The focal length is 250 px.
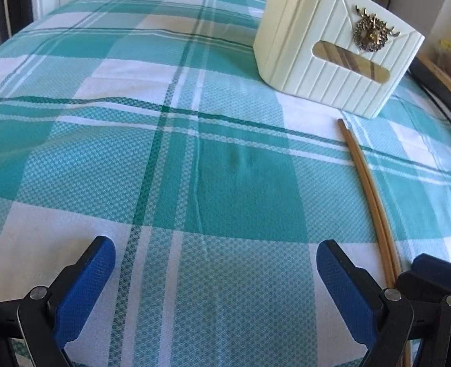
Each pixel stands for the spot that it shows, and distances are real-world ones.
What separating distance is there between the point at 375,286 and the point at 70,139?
18.3 centimetres

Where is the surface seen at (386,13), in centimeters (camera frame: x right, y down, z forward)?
(15.0, -15.1, 15.0)

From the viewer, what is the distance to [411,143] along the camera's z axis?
259mm

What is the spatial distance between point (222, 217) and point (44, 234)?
0.323ft

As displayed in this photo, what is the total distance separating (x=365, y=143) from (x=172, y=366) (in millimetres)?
244

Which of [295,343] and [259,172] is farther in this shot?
[259,172]

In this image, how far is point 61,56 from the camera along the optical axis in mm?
197

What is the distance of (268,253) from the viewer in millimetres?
131

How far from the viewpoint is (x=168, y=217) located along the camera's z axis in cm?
12.9

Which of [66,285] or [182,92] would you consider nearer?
[66,285]

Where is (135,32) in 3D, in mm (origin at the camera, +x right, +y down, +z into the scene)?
(-112, -188, 256)

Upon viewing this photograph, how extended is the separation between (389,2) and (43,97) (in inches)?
52.13

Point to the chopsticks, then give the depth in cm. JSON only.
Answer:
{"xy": [371, 195], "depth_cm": 17.1}

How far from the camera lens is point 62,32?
0.234 metres

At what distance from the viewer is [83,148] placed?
140mm

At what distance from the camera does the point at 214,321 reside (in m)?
0.103

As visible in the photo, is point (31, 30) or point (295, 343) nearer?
point (295, 343)

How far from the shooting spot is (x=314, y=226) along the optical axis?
5.83 inches
